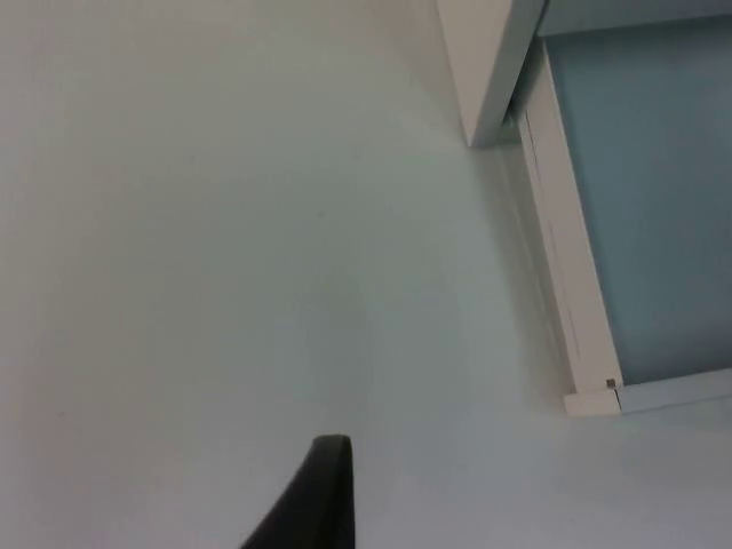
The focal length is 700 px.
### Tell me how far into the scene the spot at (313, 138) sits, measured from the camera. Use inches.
The depth is 16.9 in.

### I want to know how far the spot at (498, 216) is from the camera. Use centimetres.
It's about 41.3 cm away.

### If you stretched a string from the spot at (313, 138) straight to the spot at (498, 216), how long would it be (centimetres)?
12.1 cm

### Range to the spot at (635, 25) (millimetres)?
The camera is 337 mm from the spot at (635, 25).

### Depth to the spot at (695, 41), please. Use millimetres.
I'd say 356 mm.

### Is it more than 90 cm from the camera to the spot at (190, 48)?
No

